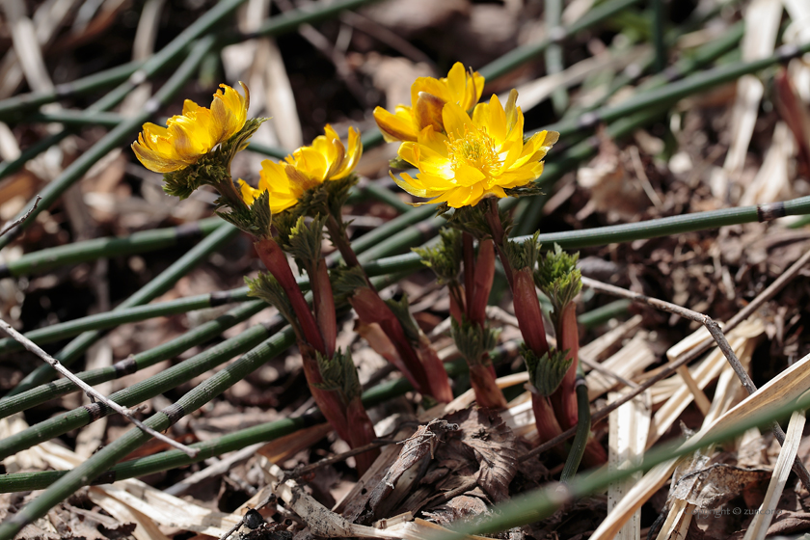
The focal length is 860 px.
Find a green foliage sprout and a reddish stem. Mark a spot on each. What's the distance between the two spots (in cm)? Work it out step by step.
Green foliage sprout: at (558, 277), depth ≈ 19.9 cm
Reddish stem: at (570, 377), depth ≈ 21.2 cm
Gap across the image ≈ 2.5 cm
Depth gap = 21.2 − 19.9 = 1.3 cm
Distance = √(gap across the image² + depth gap²) = √(2.5² + 1.3²) = 2.8 cm
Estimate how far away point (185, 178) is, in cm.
18.8
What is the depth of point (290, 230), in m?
0.200
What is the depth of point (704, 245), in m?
0.280
